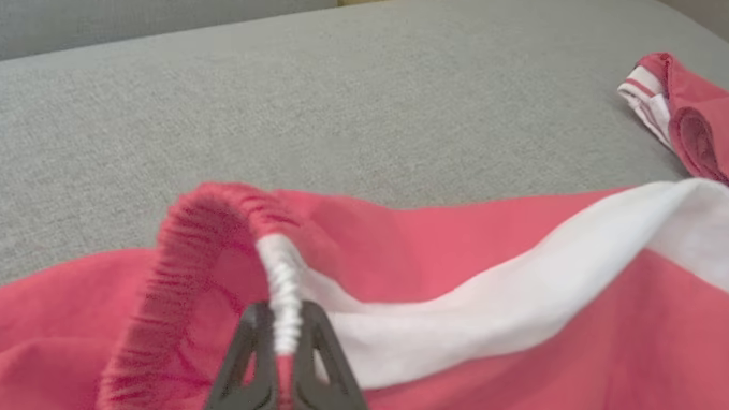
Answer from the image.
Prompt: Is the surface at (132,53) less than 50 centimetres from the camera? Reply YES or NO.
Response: YES.

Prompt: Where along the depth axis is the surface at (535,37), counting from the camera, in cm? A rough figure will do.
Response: Approximately 42 centimetres.

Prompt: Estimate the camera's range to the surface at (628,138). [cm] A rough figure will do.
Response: Approximately 34 centimetres.

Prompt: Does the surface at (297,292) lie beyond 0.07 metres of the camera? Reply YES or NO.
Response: YES.

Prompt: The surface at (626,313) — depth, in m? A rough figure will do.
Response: Approximately 0.15 metres.

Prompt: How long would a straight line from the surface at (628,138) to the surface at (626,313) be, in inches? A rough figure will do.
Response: Approximately 8 inches.

